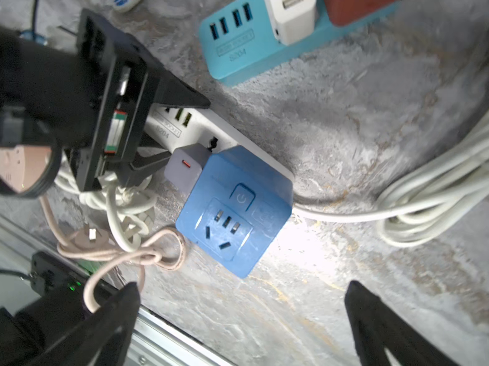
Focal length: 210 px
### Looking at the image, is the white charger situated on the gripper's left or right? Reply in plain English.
Hmm, right.

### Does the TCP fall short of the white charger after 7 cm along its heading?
yes

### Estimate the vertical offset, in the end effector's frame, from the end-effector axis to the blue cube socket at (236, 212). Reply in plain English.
Approximately 0.9 cm up.

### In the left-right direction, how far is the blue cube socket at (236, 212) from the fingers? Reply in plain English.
Best guess: 0.7 cm left.

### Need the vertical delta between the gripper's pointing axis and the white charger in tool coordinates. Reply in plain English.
Shift 11.7 cm up to line up.

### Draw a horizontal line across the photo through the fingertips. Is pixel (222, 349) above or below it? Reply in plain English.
Pixel (222, 349) appears below the fingertips in the photo.

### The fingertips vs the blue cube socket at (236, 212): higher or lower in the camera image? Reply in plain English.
In the camera image, the fingertips appear lower than the blue cube socket at (236, 212).

